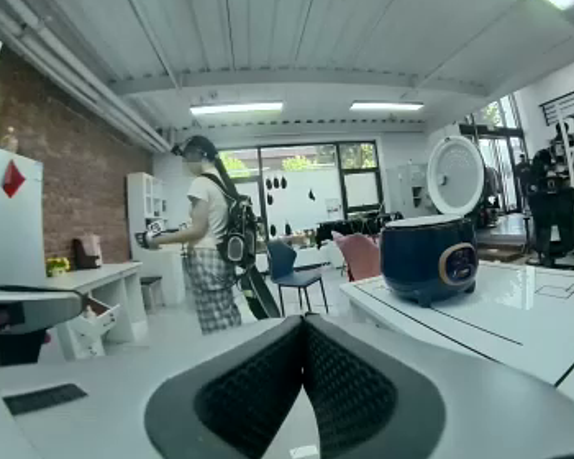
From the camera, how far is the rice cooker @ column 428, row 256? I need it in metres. 0.565m.
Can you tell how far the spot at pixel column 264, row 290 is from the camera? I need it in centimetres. 155.3cm.
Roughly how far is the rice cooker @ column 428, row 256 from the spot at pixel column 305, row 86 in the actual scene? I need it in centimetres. 291.4cm.
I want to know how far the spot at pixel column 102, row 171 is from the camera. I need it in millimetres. 2642mm.
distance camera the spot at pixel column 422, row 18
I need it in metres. 1.685m.
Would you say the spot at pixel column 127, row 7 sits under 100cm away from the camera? No.
